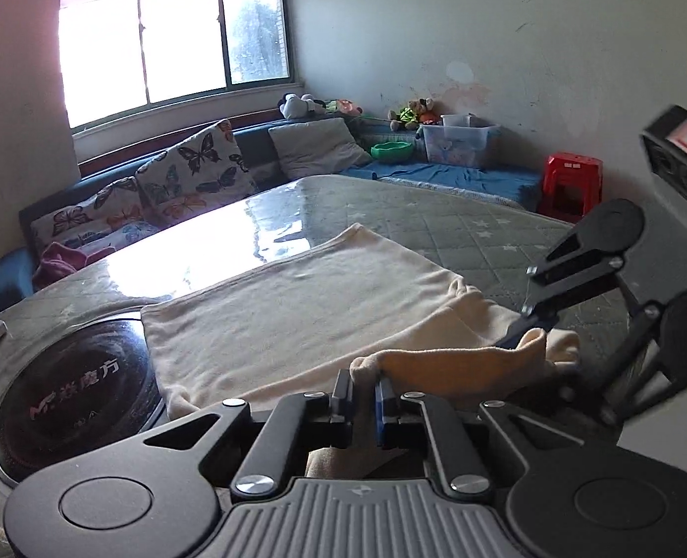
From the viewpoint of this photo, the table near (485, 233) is 443 millimeters away.
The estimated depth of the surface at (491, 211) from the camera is 514 millimeters.
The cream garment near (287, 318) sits 315 millimeters from the camera.
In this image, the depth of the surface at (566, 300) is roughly 185 millimeters.
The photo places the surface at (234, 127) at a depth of 2440 millimeters.
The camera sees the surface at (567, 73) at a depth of 1490 millimeters.
